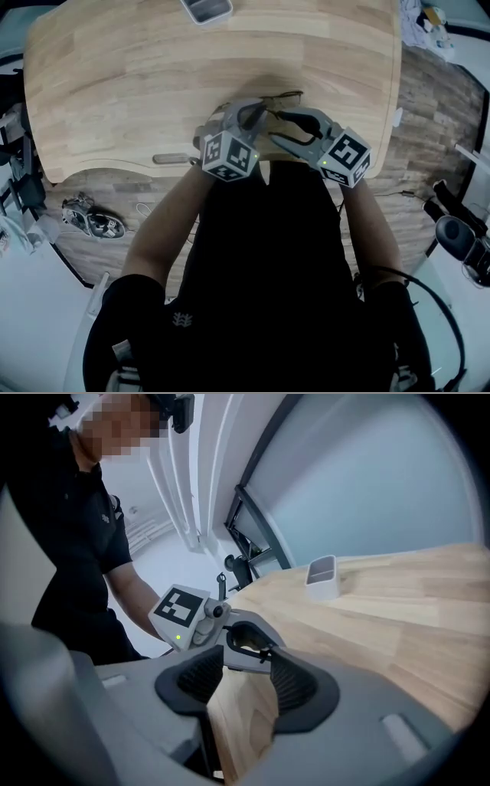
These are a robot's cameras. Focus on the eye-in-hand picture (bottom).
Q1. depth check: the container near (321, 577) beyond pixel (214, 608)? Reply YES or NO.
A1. YES

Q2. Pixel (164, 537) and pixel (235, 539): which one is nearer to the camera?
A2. Pixel (235, 539)

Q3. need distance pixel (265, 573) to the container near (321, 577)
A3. About 6.0 ft

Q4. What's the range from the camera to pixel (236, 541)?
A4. About 7.1 ft

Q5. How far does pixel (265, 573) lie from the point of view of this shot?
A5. About 7.0 ft

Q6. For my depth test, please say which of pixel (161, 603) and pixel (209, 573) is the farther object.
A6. Pixel (209, 573)

